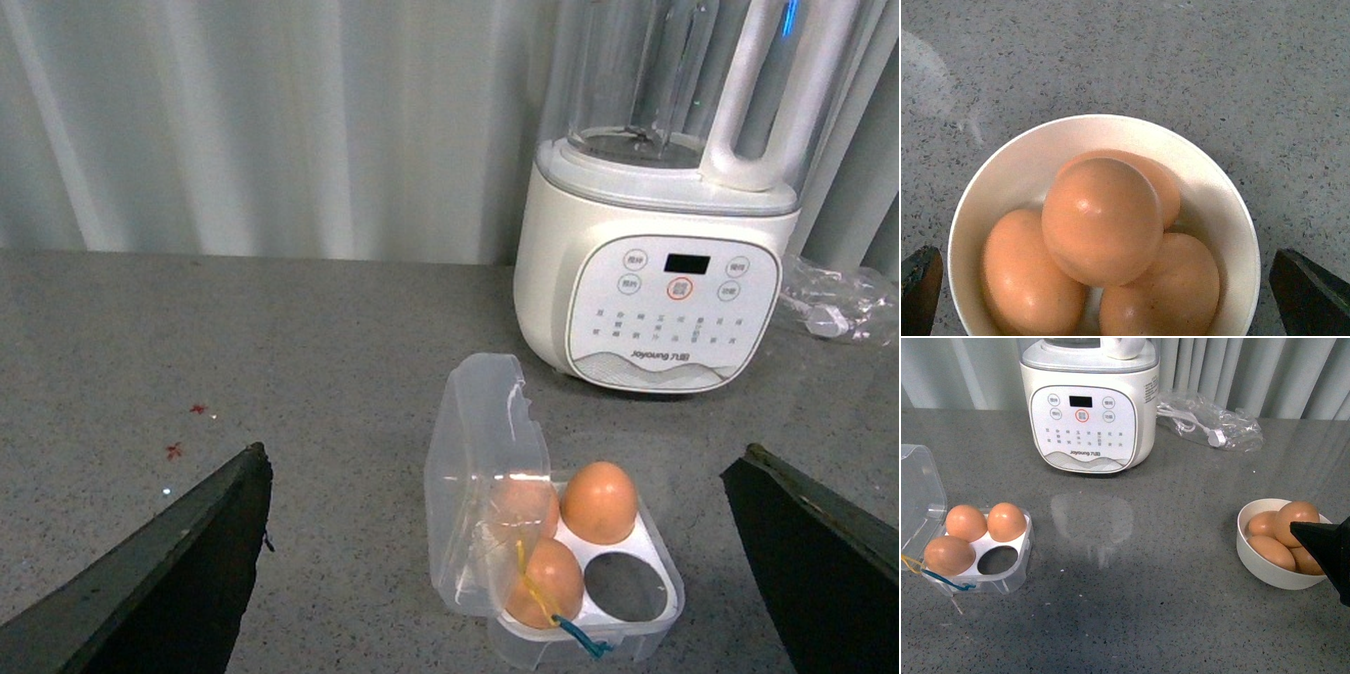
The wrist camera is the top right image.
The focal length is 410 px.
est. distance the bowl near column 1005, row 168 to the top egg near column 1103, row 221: 64 mm.
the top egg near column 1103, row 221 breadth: 39 mm.
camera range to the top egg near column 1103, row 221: 123 mm.
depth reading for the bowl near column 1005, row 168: 174 mm.
